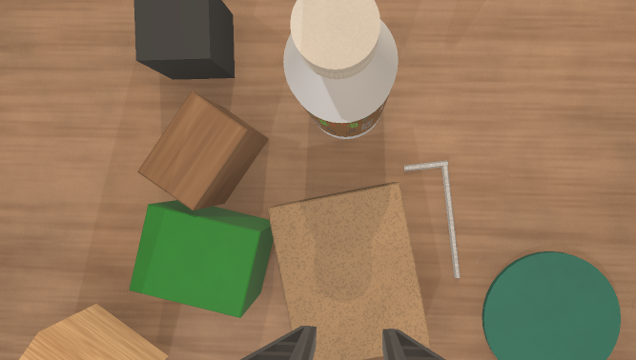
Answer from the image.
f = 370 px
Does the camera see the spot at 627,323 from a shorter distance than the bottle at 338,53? No
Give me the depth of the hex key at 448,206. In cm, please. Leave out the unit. 24.7
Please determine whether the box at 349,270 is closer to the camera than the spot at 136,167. Yes
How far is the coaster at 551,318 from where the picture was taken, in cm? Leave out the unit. 24.0
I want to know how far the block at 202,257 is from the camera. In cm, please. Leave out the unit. 22.0
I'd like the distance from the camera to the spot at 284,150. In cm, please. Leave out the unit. 26.2
